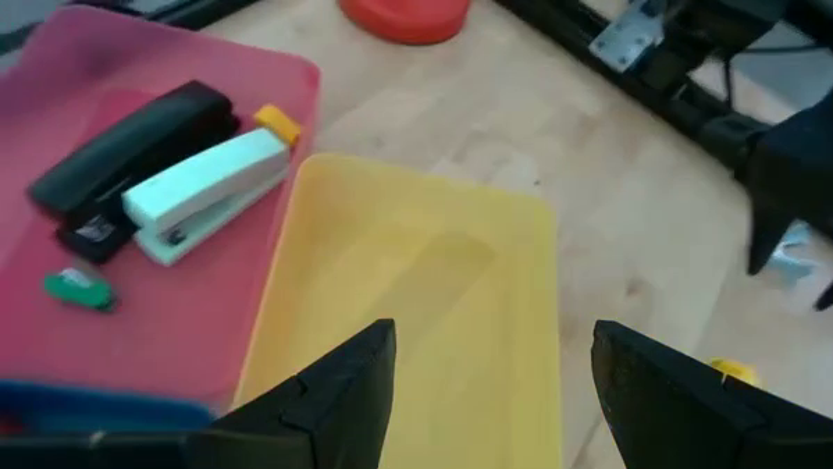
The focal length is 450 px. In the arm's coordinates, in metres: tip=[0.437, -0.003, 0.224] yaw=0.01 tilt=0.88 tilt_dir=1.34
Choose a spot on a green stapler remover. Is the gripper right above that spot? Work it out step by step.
Green stapler remover: pixel (77, 290)
Going straight down, the gripper lands at: (369, 439)
Error right in the picture: about -0.193 m
Error up in the picture: about 0.080 m
Picture right, in the arm's axes = (cos(yaw), sin(yaw)) = (cos(0.01), sin(0.01)) = (1.000, 0.010)
Picture up, in the arm's axes = (-sin(yaw), cos(yaw)) = (-0.010, 1.000)
Move = error right * picture right + error up * picture up = -0.193 * (1.000, 0.010) + 0.080 * (-0.010, 1.000) = (-0.194, 0.078) m
Goal = tip + move = (0.437, -0.003) + (-0.194, 0.078) = (0.243, 0.075) m
Length of the move = sqrt((-0.194)^2 + 0.078^2) = 0.209 m
Lined up (within 0.02 m)? 0.209 >= 0.02, so no
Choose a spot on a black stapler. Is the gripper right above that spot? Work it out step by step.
Black stapler: pixel (132, 139)
Going straight down, the gripper lands at: (369, 439)
Error right in the picture: about -0.179 m
Error up in the picture: about 0.174 m
Picture right, in the arm's axes = (cos(yaw), sin(yaw)) = (cos(0.01), sin(0.01)) = (1.000, 0.010)
Picture up, in the arm's axes = (-sin(yaw), cos(yaw)) = (-0.010, 1.000)
Move = error right * picture right + error up * picture up = -0.179 * (1.000, 0.010) + 0.174 * (-0.010, 1.000) = (-0.181, 0.172) m
Goal = tip + move = (0.437, -0.003) + (-0.181, 0.172) = (0.256, 0.169) m
Length of the move = sqrt((-0.181)^2 + 0.172^2) = 0.250 m
Lined up (within 0.02 m)? 0.250 >= 0.02, so no
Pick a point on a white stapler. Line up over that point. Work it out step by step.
White stapler: pixel (209, 188)
Going straight down, the gripper lands at: (369, 439)
Error right in the picture: about -0.126 m
Error up in the picture: about 0.146 m
Picture right, in the arm's axes = (cos(yaw), sin(yaw)) = (cos(0.01), sin(0.01)) = (1.000, 0.010)
Picture up, in the arm's axes = (-sin(yaw), cos(yaw)) = (-0.010, 1.000)
Move = error right * picture right + error up * picture up = -0.126 * (1.000, 0.010) + 0.146 * (-0.010, 1.000) = (-0.127, 0.145) m
Goal = tip + move = (0.437, -0.003) + (-0.127, 0.145) = (0.310, 0.142) m
Length of the move = sqrt((-0.127)^2 + 0.145^2) = 0.193 m
Lined up before moving (within 0.02 m)? 0.193 >= 0.02, so no
